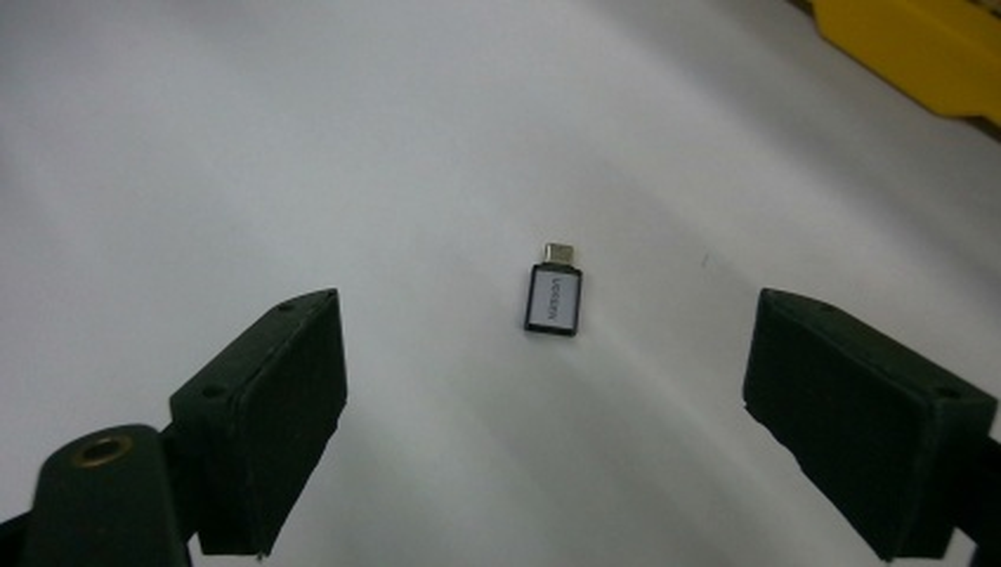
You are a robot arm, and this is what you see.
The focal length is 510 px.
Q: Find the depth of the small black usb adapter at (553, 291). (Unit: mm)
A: About 142 millimetres.
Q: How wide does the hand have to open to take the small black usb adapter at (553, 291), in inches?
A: About 0.5 inches.
